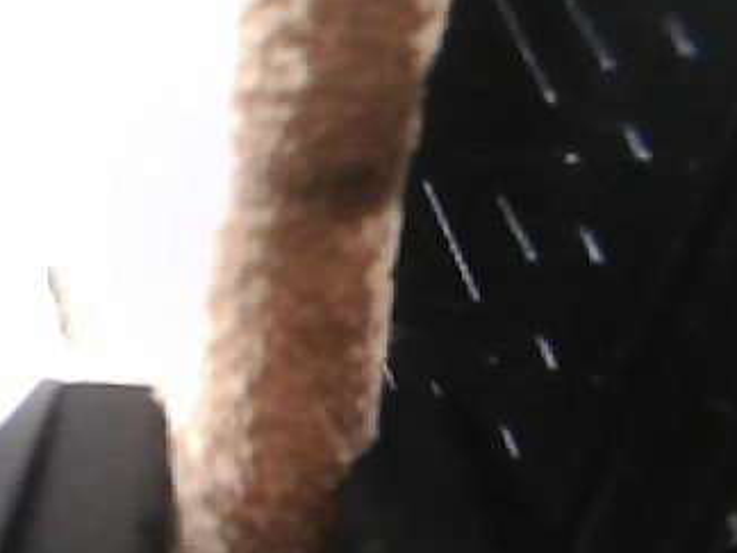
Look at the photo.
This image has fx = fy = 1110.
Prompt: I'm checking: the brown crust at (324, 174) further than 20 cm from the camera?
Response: no

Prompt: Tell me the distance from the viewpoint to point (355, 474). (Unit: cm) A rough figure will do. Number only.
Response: 10

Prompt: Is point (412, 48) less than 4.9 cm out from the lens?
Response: no

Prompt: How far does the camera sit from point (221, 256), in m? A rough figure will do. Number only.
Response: 0.09

